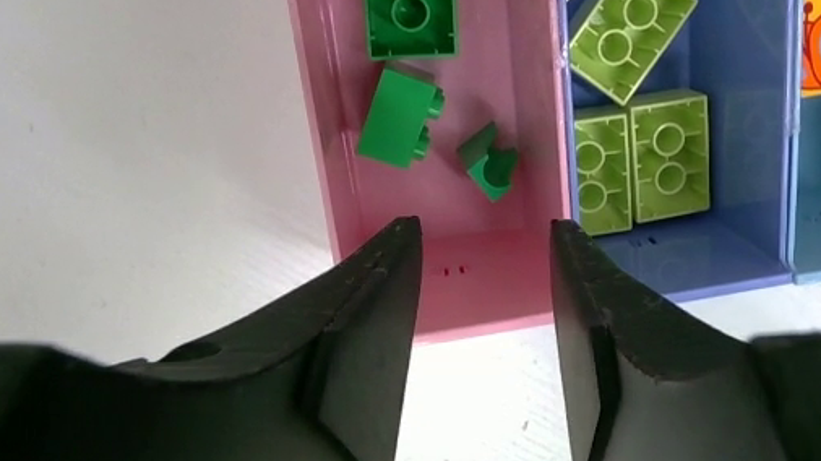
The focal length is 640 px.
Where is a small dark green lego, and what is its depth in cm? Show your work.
Position in the image: (395, 137)
Edges: (387, 163), (418, 72)
Apparent size = sqrt((418 - 387)^2 + (163 - 72)^2) = 96 px
Real size: about 3.3 cm
Distance = focal length * real size / apparent size = 640 * 3.3 / 96 = 22.0 cm
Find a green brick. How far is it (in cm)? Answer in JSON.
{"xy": [636, 8], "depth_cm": 23.8}
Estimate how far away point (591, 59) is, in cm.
23.7
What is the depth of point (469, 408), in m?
0.293
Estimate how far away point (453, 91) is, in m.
0.251
